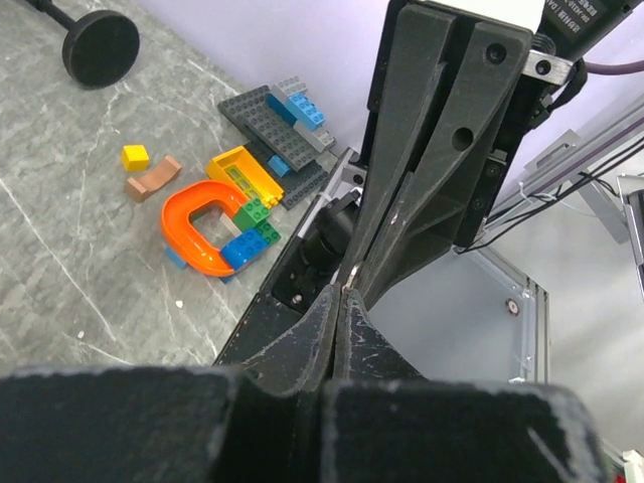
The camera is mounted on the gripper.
From the lens, the spot at pixel (363, 206) is about 16.9 cm away.
From the lens, the spot at pixel (137, 204) is about 58.2 cm away.
From the lens, the spot at pixel (471, 43) is about 15.8 cm away.
From the lens, the spot at pixel (26, 91) is about 58.6 cm away.
From the lens, the spot at pixel (459, 240) is about 21.3 cm away.
From the lens, the spot at pixel (594, 52) is about 63.8 cm away.
Looking through the camera, the spot at pixel (93, 293) is about 50.0 cm away.
